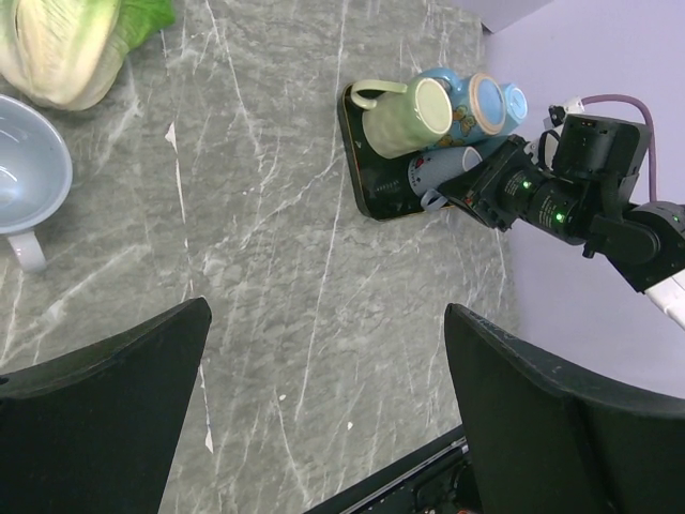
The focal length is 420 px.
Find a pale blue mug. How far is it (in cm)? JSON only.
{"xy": [476, 96], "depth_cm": 54.0}
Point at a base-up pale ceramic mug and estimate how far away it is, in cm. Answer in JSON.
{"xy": [34, 154], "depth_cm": 28.8}
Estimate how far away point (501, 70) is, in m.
0.816
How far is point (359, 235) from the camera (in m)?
0.551
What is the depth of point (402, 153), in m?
0.574
